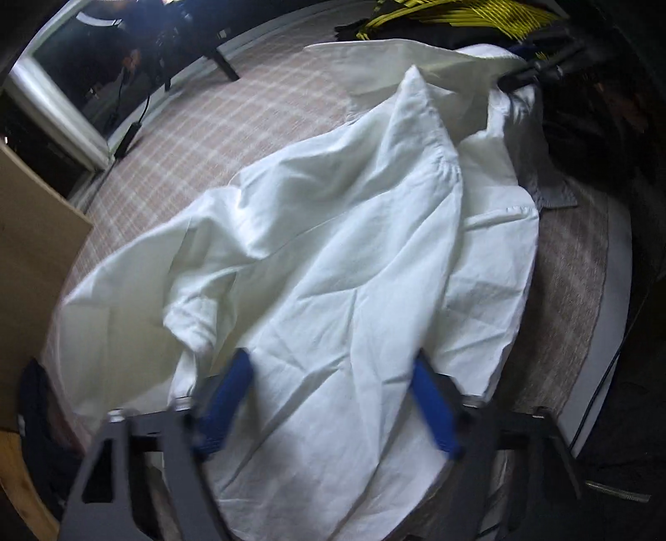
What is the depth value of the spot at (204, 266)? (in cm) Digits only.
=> 12.4
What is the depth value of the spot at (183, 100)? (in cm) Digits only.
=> 28.1
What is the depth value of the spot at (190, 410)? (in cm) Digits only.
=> 6.5
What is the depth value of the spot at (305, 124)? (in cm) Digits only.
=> 22.0
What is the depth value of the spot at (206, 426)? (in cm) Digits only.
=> 6.2
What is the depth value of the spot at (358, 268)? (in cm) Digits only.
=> 12.8
